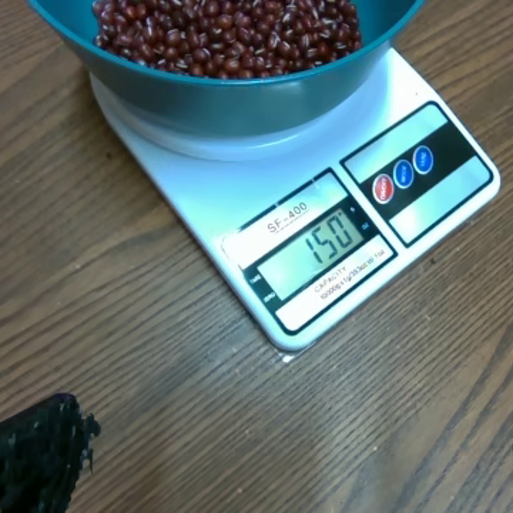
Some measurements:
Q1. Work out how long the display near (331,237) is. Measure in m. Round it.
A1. 0.05

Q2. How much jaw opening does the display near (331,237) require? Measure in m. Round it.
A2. 0.02

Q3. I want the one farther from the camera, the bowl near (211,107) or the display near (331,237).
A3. display

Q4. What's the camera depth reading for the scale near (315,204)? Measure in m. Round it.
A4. 0.23

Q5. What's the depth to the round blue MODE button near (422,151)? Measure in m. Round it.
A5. 0.24

